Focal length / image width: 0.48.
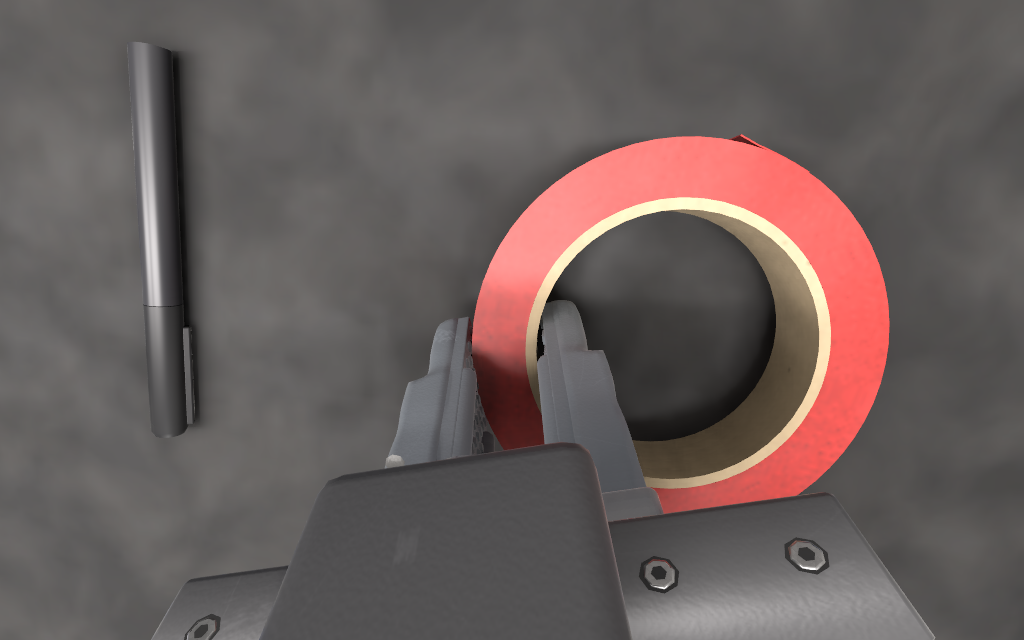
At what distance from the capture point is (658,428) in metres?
0.181

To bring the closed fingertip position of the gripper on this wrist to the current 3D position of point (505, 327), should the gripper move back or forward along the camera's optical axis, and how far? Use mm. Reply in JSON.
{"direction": "back", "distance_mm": 19}

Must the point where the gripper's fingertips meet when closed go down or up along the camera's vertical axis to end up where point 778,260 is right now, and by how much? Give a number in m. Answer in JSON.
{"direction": "up", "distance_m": 0.025}

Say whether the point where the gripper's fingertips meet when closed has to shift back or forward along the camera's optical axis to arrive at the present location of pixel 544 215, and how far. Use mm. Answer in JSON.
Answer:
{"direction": "back", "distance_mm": 26}

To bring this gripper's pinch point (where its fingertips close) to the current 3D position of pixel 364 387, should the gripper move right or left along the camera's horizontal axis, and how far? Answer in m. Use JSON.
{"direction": "left", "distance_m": 0.054}

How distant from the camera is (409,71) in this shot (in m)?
0.162

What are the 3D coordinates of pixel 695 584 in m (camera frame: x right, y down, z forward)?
(0.022, 0.032, 0.061)

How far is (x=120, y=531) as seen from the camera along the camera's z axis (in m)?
0.201

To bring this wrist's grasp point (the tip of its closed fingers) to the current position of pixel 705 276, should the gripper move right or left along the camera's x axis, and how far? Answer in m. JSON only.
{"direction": "right", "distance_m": 0.065}

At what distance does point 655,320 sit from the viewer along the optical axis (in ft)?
0.570

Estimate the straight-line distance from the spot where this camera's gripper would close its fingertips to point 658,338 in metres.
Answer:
0.053

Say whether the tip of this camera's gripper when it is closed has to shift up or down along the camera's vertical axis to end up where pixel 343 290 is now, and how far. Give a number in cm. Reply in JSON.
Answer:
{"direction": "up", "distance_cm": 1.9}

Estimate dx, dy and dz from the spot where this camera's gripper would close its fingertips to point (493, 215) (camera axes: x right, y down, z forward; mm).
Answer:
(-7, -44, 12)

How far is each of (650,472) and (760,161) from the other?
3.56 inches

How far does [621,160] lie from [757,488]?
0.100m

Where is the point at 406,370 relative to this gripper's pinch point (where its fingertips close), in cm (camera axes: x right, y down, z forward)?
(-3.9, 1.0, 2.4)

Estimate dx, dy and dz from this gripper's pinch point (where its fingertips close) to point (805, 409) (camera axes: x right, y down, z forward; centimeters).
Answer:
(8.1, 1.6, -1.9)

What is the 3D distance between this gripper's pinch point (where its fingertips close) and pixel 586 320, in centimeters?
3.2

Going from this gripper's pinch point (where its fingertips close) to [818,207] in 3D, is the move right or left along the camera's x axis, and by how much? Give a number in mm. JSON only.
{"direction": "right", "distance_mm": 78}

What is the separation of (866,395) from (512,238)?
0.106m
